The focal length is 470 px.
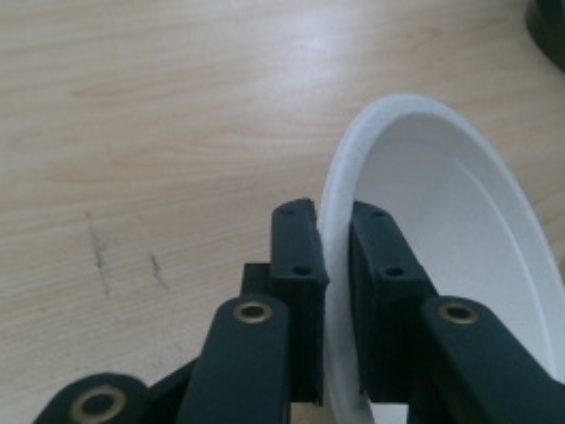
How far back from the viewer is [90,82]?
255 mm

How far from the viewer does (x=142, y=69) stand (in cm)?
26.7

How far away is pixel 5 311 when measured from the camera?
17.6 cm

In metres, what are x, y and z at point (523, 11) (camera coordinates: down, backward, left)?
(-0.164, -0.379, -0.197)

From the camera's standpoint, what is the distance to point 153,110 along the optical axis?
0.819ft

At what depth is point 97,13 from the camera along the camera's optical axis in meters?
0.292

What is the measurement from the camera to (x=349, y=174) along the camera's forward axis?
10.9 centimetres

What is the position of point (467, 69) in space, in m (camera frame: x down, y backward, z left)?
(-0.097, -0.317, -0.126)

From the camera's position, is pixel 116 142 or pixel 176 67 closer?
pixel 116 142

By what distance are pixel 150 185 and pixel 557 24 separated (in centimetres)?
31.2

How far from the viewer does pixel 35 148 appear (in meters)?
0.223

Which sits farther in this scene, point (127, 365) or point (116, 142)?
point (116, 142)

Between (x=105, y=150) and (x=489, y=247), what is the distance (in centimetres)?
18.0

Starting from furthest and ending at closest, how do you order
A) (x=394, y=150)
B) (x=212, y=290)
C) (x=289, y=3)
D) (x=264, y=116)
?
(x=289, y=3)
(x=264, y=116)
(x=212, y=290)
(x=394, y=150)

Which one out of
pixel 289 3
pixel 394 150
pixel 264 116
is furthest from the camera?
pixel 289 3

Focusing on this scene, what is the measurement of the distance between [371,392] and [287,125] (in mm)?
196

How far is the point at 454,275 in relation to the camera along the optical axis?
18.6cm

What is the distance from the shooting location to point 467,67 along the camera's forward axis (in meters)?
0.318

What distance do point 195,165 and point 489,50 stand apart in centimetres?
23.9

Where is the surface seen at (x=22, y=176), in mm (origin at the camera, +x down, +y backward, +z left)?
(-16, -212, 120)

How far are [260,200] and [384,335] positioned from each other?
0.152 meters

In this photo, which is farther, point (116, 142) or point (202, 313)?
point (116, 142)

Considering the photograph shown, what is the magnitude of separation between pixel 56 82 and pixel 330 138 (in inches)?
5.99
